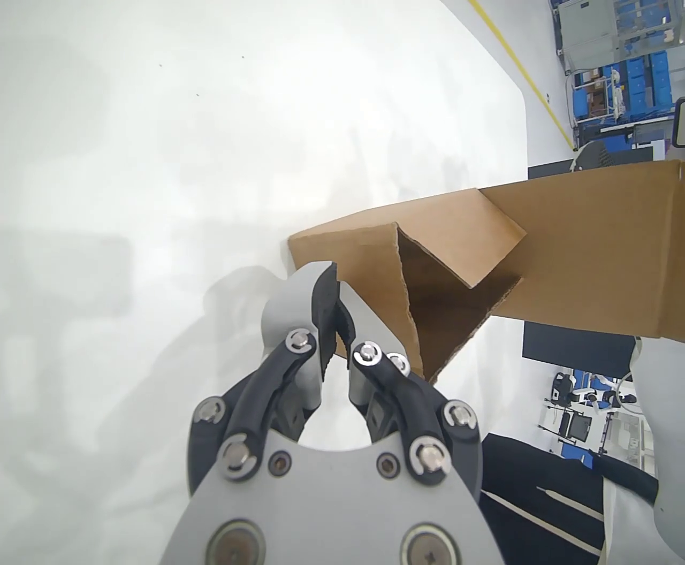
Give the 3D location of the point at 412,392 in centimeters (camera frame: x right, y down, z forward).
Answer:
(2.3, 3.1, 7.3)

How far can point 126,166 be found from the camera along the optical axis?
0.350ft

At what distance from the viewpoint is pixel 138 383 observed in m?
0.114

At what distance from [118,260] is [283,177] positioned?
0.097 m

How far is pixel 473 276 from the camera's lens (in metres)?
0.098

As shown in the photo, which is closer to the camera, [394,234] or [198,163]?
[394,234]

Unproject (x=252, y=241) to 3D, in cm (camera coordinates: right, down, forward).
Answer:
(-4.7, -2.6, 14.6)

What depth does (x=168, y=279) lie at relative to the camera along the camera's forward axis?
0.394ft

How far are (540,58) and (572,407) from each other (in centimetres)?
553.5

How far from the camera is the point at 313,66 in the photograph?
0.538 feet

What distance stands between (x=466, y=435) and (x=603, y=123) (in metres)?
7.597

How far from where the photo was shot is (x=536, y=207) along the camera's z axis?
5.02 inches

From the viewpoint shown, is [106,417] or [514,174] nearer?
[106,417]

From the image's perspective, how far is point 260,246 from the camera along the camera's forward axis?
0.491ft

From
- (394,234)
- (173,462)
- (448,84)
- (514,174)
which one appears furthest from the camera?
(514,174)

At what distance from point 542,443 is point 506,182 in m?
5.870

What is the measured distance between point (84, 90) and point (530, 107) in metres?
4.030

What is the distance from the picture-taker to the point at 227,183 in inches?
5.33

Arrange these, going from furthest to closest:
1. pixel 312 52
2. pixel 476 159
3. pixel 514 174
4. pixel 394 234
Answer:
pixel 514 174 > pixel 476 159 > pixel 312 52 > pixel 394 234

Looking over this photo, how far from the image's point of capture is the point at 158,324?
0.389ft

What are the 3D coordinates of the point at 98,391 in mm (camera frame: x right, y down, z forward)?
(-102, 46, 104)

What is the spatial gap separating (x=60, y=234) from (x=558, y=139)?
5.719m

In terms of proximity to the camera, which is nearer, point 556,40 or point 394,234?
point 394,234
